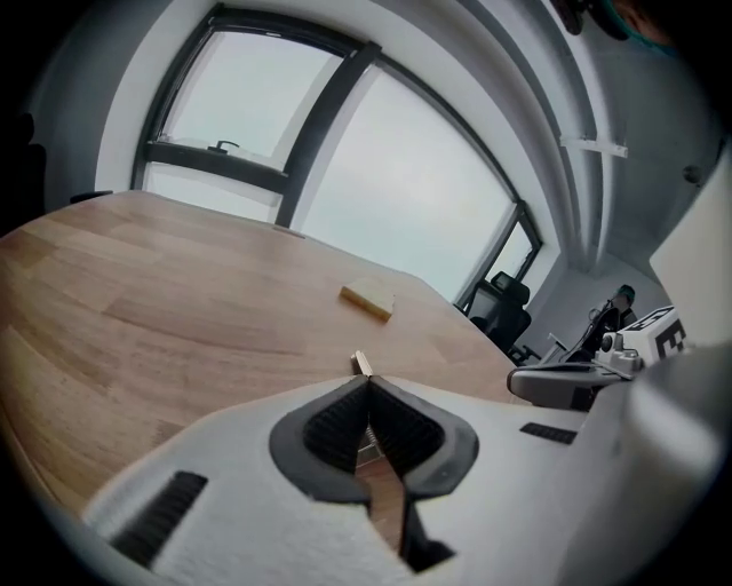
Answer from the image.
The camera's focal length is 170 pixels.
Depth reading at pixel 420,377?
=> 232 millimeters.
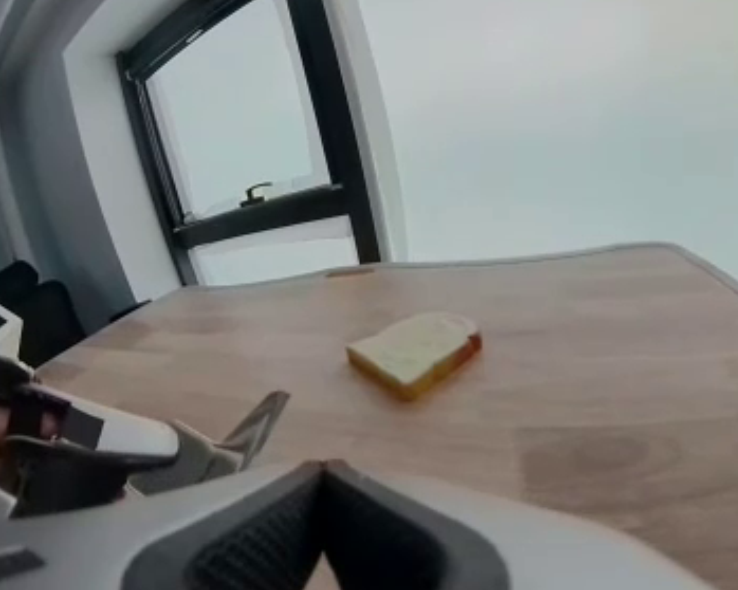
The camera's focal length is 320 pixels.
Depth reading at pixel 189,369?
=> 434 millimeters.
